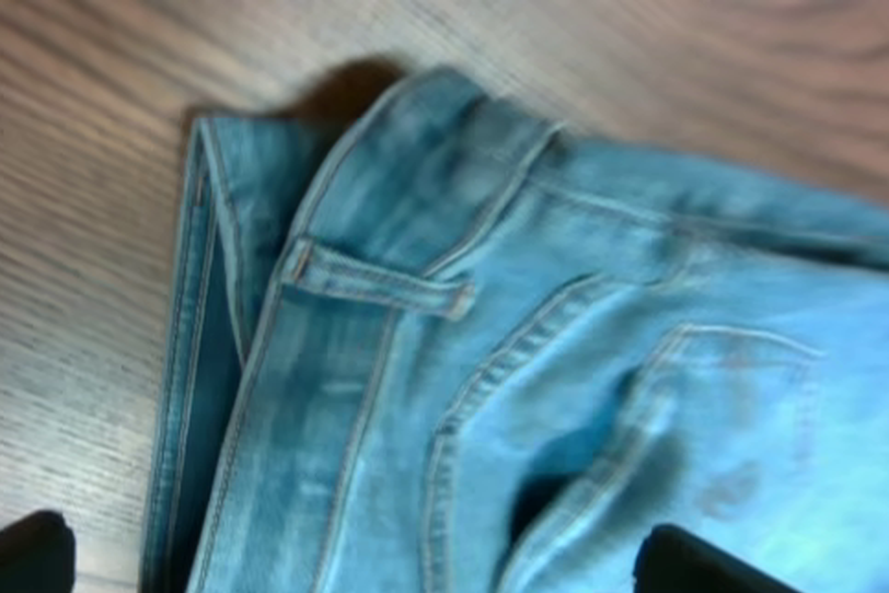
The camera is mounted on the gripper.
Should the hand be moved left or right to match up with the light-blue denim jeans at (543,339)?
Answer: right
How much does the wrist need to advance for the fingertips to be even with the light-blue denim jeans at (543,339)?
Answer: 11.1 centimeters
